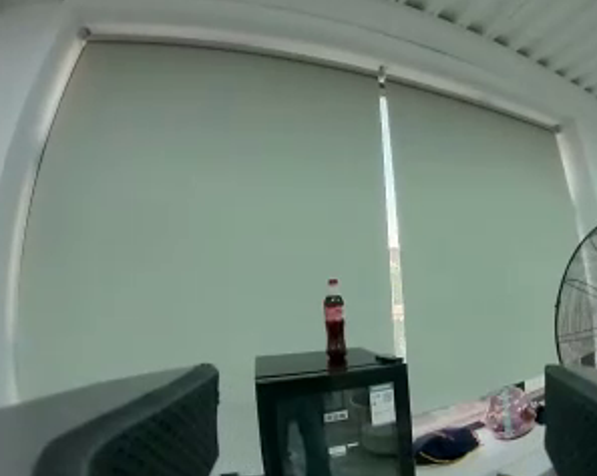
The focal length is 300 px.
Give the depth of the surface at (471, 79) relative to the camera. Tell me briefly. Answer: Approximately 158 cm.
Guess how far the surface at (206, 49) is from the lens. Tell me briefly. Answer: Somewhere near 146 cm.
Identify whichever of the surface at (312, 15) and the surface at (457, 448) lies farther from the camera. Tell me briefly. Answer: The surface at (312, 15).
